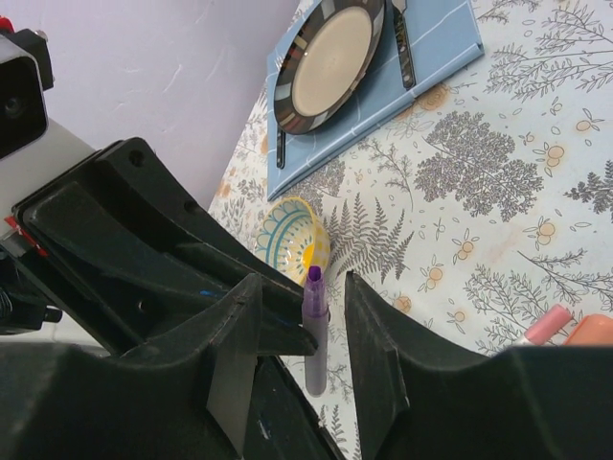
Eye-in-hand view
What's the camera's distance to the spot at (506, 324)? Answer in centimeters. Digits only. 27.8
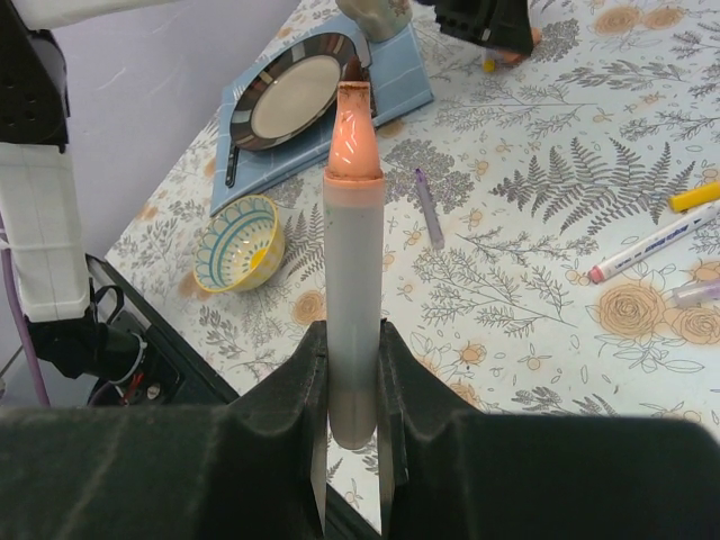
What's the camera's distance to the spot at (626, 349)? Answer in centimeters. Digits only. 30.3
